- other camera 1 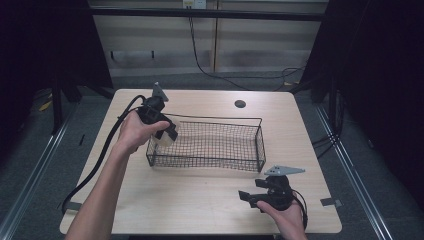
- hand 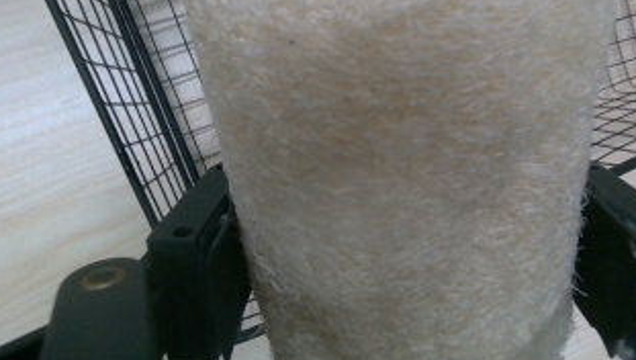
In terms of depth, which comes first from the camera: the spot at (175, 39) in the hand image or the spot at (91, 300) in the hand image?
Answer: spot at (91, 300) in the hand image
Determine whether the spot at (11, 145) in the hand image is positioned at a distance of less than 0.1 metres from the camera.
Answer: no
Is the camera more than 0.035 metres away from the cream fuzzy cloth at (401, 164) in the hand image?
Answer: yes
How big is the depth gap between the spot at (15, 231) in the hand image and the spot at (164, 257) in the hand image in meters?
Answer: 0.142
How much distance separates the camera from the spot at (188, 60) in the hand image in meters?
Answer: 0.211
